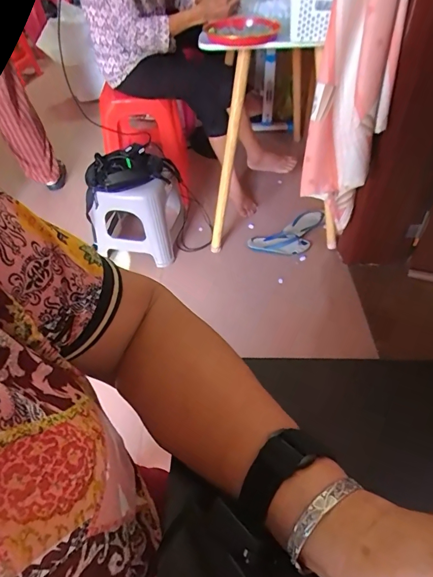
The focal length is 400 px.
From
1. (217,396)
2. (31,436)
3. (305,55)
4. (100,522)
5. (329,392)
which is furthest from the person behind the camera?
(305,55)

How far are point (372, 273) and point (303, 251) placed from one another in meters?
0.28

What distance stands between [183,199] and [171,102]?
1.207ft

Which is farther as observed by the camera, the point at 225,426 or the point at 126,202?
the point at 126,202

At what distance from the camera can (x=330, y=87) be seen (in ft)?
3.58

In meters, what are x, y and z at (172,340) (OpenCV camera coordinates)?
(-0.033, 0.038, 0.296)

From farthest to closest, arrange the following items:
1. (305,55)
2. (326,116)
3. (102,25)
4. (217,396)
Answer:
(305,55), (102,25), (326,116), (217,396)

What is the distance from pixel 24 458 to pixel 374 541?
17.0 cm

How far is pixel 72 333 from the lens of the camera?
0.868 feet

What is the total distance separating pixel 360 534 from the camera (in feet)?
0.61

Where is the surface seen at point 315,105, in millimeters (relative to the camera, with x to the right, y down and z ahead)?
(276, -512, 1120)

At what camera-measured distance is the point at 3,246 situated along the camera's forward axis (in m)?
0.23

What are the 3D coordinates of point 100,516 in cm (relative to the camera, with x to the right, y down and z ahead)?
(-6.5, 12.8, 22.6)

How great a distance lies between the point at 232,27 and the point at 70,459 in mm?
1265

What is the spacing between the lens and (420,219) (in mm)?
1498

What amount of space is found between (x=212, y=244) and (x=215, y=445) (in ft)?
4.53

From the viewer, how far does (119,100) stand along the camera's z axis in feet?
4.84

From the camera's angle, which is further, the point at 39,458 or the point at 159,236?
the point at 159,236

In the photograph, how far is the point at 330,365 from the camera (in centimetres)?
45.6

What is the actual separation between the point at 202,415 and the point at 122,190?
1.23 metres

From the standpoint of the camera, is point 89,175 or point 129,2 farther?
point 89,175

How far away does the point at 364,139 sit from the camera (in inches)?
43.26

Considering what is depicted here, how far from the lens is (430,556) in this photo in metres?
0.16
